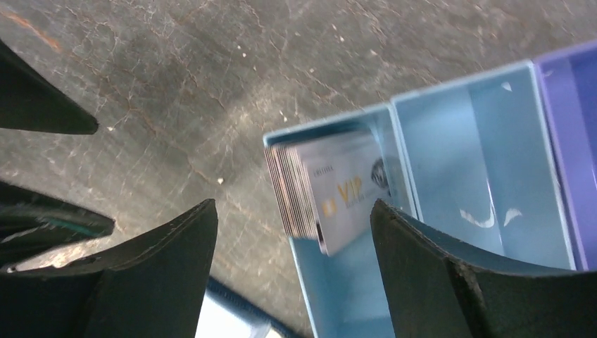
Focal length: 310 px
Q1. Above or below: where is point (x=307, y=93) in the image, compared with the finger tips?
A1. Above

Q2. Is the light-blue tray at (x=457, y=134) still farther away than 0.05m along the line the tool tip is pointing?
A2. Yes

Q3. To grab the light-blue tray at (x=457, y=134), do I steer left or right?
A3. Right

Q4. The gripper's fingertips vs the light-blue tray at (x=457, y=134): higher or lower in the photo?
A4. Lower

